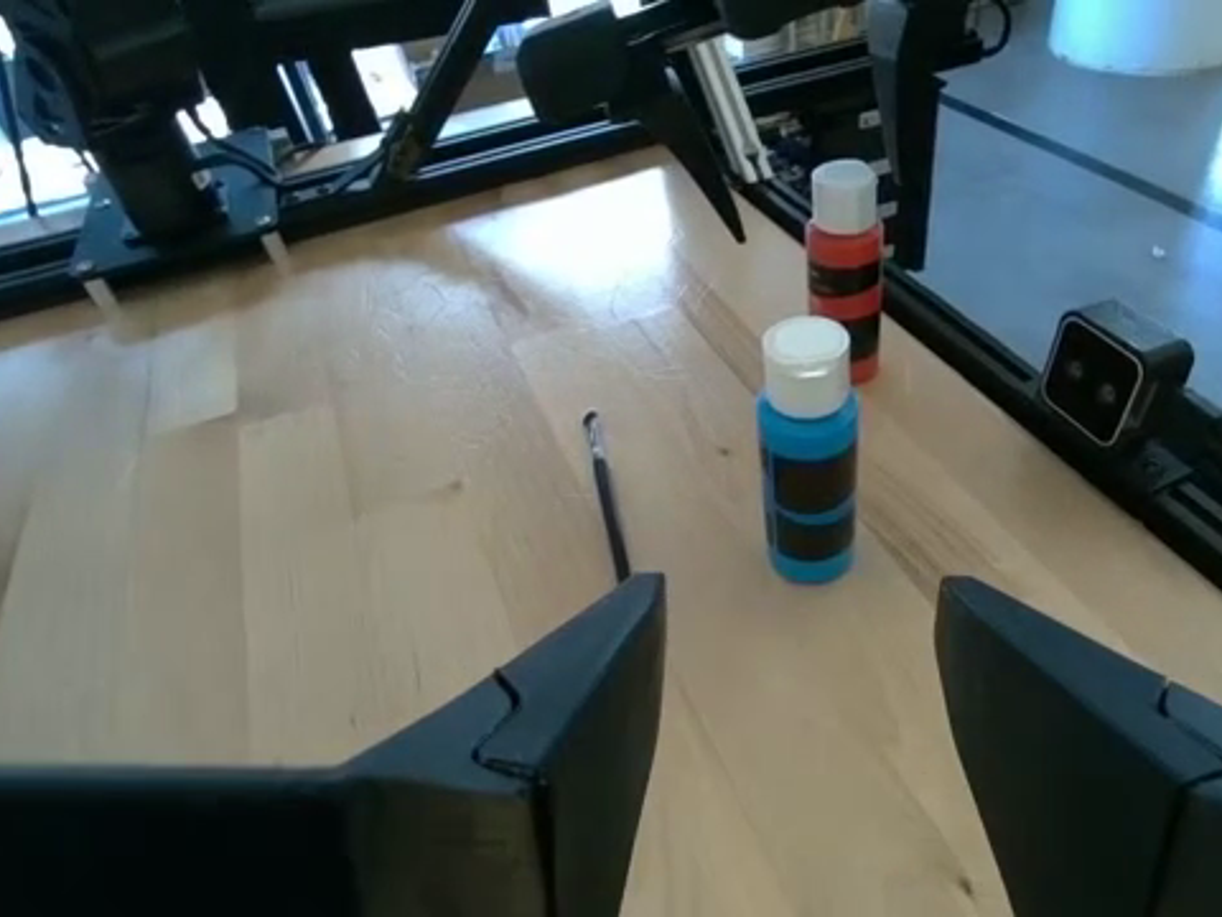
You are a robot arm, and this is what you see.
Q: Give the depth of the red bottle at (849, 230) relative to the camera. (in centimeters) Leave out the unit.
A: 34.7
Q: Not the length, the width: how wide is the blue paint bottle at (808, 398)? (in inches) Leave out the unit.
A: 1.2
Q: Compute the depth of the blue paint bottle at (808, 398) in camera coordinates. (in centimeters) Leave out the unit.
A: 25.6
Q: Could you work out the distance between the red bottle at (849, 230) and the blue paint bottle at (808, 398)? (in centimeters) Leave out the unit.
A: 12.3
